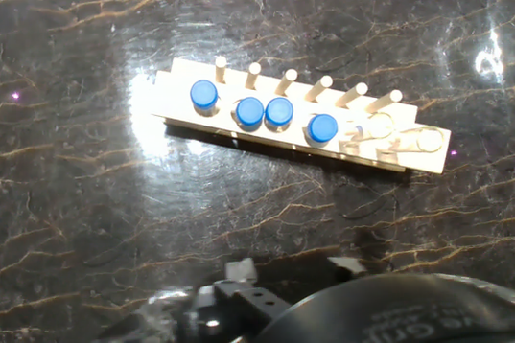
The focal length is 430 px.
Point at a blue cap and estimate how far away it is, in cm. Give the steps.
Position in the image: (321, 127)
Edges: (312, 138), (332, 118)
Span in pixels = sqrt((332 - 312)**2 + (138 - 118)**2) = 28 px
Actual span ~ 2.1 cm
Distance = focal length * actual span / span in pixels = 430 * 2.1 / 28 = 32.2 cm
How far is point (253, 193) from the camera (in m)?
0.43
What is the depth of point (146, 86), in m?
0.43
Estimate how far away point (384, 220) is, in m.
0.43
